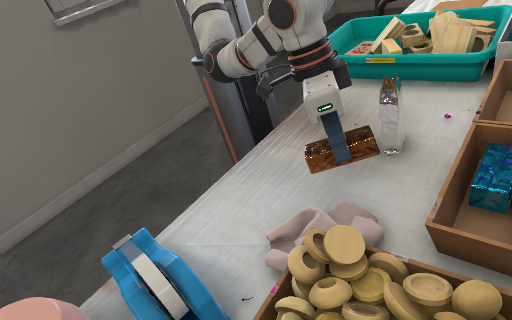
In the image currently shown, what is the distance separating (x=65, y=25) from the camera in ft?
6.62

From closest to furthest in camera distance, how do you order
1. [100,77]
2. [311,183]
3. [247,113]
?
1. [311,183]
2. [247,113]
3. [100,77]

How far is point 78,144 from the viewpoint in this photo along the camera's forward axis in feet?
7.26

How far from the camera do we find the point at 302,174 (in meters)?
0.65

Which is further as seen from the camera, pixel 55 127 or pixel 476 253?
pixel 55 127

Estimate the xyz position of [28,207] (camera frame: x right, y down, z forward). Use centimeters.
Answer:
(-142.8, 29.8, 206.5)

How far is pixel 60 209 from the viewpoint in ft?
7.20

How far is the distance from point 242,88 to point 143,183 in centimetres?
137.9

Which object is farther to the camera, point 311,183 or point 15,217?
point 15,217

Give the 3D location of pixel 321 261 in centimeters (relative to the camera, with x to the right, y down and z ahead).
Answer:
(7.8, 12.1, 39.4)

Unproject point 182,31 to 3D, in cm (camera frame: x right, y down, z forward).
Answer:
(-58.8, -102.8, 263.1)

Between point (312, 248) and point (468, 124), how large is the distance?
0.45m

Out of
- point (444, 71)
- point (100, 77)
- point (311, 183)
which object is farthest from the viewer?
point (100, 77)

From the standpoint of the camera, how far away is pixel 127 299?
0.39 metres

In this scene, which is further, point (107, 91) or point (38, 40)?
point (107, 91)

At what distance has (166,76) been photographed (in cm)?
260.4

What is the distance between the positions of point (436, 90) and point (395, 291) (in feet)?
1.91

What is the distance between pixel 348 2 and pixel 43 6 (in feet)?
11.15

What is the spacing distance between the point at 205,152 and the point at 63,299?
3.864 feet

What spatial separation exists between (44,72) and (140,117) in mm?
687

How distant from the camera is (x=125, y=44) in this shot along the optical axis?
231.4cm

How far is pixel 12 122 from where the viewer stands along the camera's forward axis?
6.287 ft

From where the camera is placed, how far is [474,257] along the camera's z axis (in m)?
0.40
